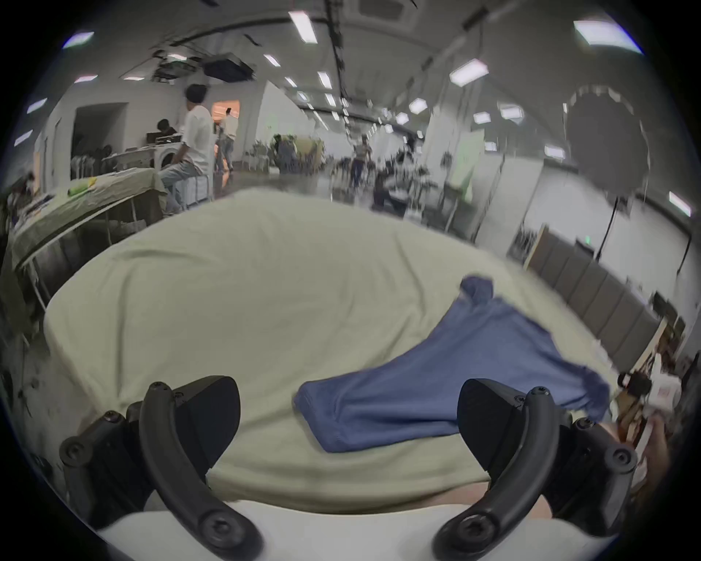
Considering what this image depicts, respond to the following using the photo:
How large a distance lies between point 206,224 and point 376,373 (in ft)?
1.92

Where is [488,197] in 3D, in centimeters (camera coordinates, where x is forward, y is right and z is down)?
(304.3, 250.5, -152.4)

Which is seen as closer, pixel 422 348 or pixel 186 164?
pixel 422 348

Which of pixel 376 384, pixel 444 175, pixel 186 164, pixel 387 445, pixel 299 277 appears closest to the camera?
pixel 387 445

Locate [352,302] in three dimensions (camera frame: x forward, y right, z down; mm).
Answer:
(356, 3, 36)

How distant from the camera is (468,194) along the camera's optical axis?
329.0cm

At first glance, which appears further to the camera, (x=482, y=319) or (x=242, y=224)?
(x=242, y=224)

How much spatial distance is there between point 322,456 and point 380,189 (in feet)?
13.93

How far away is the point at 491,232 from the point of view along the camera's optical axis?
115.22 inches

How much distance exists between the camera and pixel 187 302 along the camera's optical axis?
24.6 centimetres

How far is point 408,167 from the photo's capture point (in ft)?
11.63

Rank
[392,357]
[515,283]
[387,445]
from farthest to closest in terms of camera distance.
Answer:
1. [515,283]
2. [392,357]
3. [387,445]

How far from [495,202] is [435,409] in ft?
12.69

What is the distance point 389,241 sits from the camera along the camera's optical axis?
698mm

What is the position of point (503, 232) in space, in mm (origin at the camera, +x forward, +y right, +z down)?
(2623, 2395, -762)

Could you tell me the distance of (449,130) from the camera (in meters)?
4.61

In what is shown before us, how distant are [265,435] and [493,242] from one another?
373.1 centimetres

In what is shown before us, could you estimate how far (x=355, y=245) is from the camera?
1.919ft

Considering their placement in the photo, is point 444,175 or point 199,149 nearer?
point 199,149

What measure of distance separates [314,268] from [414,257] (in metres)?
0.35

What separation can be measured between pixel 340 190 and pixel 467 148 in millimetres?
3100

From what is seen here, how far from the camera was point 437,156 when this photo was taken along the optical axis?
5079mm

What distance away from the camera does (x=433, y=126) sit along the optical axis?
4.68 meters
